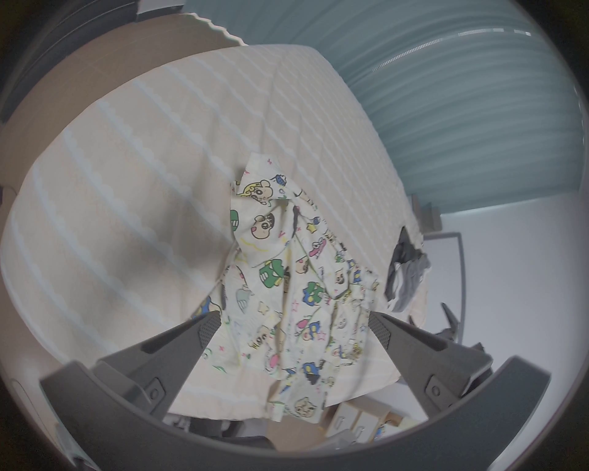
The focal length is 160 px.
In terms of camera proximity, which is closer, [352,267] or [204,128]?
[204,128]

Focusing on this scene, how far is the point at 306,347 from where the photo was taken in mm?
296

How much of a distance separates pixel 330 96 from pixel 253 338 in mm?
843

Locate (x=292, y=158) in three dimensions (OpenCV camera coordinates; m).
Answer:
(-0.003, -0.172, 0.336)

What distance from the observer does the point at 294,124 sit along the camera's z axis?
14.05 inches

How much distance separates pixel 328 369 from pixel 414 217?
1.51 m

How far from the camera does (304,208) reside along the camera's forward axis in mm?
262

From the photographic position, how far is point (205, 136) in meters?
0.21

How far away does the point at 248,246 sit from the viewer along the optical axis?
0.22m

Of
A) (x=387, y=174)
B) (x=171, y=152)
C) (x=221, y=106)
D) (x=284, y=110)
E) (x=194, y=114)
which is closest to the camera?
(x=171, y=152)

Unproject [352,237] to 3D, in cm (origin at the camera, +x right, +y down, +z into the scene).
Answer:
(17.7, 0.6, 46.4)

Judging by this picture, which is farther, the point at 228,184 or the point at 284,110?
the point at 284,110

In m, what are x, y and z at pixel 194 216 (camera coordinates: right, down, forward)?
(-0.140, -0.026, 0.201)

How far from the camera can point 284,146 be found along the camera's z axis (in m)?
0.33

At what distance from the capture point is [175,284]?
0.569ft

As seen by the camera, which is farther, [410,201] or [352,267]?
[410,201]

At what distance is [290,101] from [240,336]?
0.55 m

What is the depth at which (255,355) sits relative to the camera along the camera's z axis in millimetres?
221

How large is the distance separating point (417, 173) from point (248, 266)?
5.751 feet

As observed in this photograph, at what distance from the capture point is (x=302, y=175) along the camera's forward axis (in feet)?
1.15

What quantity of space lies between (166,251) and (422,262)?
97.1 centimetres

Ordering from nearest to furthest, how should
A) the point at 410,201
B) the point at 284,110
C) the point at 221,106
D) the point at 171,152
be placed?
the point at 171,152, the point at 221,106, the point at 284,110, the point at 410,201

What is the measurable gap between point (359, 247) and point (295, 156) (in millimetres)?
331
